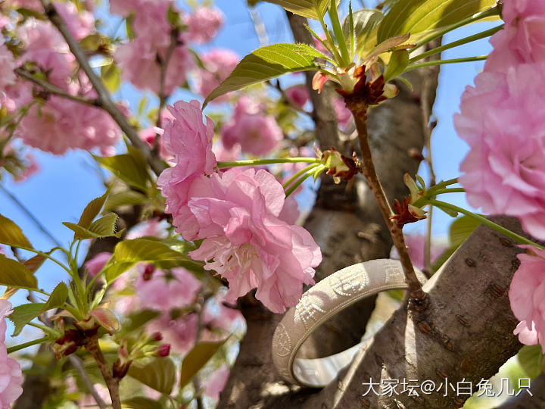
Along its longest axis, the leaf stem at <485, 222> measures 4.4 centimeters.
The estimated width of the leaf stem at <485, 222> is 0.2 centimeters.
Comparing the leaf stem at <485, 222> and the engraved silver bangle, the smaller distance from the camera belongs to the leaf stem.
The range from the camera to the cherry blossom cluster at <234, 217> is 23.9 centimeters.
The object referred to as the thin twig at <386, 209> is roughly 7.3 centimeters long.
